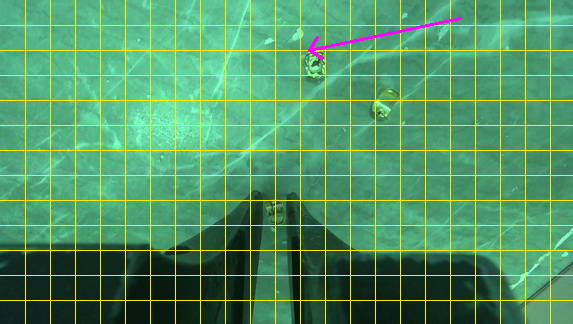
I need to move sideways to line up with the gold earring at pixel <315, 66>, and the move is 1.9 centimetres right.
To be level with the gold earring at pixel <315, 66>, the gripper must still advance 3.9 centimetres.
